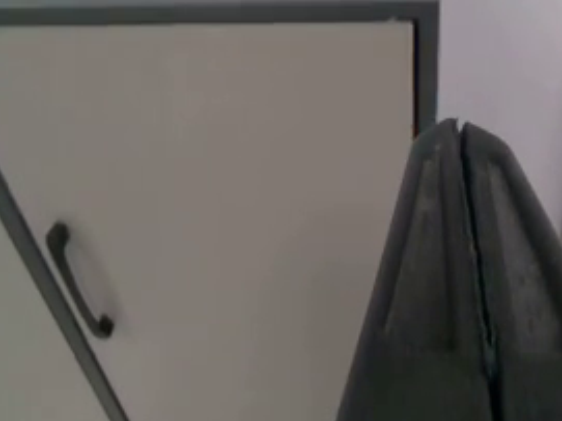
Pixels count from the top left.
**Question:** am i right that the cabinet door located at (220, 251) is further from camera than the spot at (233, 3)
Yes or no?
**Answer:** yes

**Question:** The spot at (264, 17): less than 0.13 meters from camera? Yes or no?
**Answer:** no

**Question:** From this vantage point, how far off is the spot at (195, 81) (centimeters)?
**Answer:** 29.7 centimeters

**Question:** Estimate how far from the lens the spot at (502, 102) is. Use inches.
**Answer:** 22.2 inches

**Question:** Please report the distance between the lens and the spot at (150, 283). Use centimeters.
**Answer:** 39.9 centimeters

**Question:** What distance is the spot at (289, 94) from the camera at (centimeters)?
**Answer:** 29.4 centimeters

